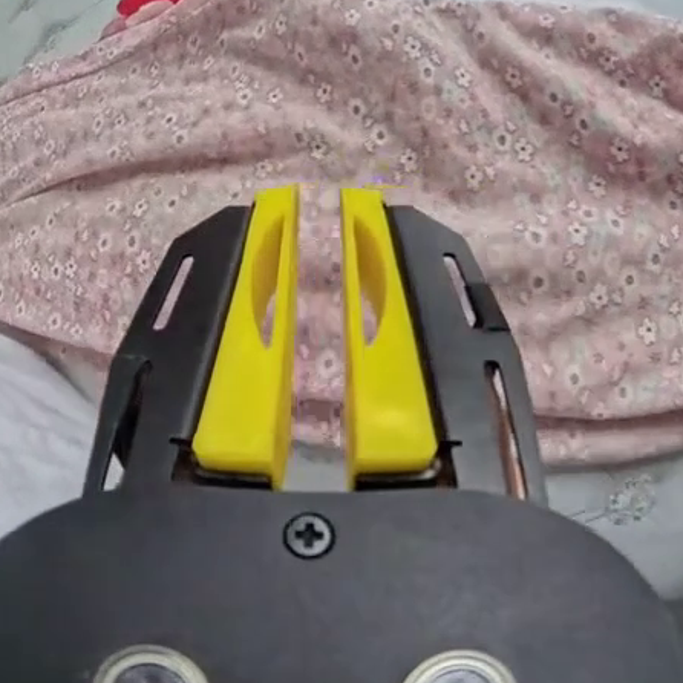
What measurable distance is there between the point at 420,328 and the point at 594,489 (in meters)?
0.190

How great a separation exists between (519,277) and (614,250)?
0.049 meters

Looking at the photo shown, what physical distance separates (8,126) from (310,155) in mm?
309

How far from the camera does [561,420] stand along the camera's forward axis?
200 mm

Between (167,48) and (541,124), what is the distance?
0.250 metres

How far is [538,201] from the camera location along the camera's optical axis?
7.59 inches

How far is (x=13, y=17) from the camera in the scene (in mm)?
307

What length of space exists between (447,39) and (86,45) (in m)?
0.319

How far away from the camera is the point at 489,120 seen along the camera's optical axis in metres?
0.191

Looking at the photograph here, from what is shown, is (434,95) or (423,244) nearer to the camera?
(423,244)

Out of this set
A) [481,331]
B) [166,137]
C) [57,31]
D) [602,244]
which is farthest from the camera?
[57,31]

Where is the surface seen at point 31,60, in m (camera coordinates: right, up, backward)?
(-0.315, 0.261, -0.293)

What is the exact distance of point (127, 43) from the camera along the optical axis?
241 mm

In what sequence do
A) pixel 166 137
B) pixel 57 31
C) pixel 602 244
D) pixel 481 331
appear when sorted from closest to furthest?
pixel 481 331 → pixel 602 244 → pixel 166 137 → pixel 57 31

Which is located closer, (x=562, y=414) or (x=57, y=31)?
(x=562, y=414)

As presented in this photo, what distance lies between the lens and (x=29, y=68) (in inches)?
10.64

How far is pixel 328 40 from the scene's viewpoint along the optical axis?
195 mm

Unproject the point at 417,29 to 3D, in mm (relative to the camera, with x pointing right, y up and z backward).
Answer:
(45, 155, -181)

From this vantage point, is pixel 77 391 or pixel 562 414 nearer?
pixel 562 414

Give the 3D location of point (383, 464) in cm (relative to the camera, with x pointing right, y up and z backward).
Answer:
(0.7, -1.9, -6.8)

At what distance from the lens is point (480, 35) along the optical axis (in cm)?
18.3

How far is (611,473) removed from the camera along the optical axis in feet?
0.668

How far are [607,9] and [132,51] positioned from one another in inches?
12.65
